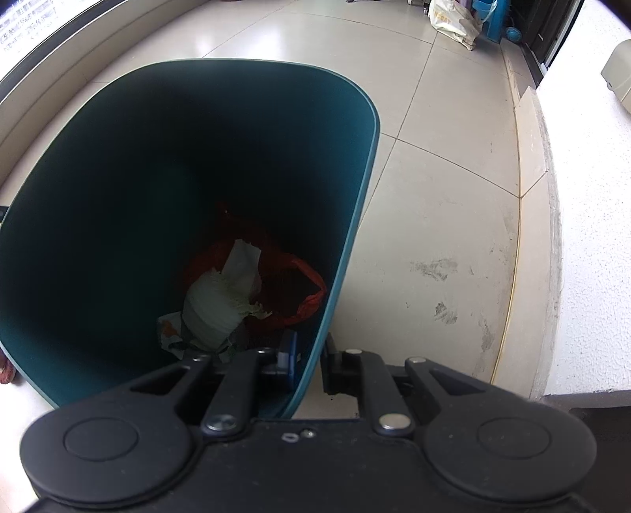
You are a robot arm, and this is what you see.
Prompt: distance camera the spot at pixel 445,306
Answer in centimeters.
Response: 39 cm, roughly.

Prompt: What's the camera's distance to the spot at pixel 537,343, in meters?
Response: It's 0.28 m away.

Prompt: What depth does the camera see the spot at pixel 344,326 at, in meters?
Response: Maybe 0.38 m.

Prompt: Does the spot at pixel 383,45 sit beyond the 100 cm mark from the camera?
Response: nope

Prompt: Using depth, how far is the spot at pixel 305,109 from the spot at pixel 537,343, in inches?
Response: About 14 in.

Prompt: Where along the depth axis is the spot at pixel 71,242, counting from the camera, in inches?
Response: The camera is 6 in from the spot at pixel 71,242.

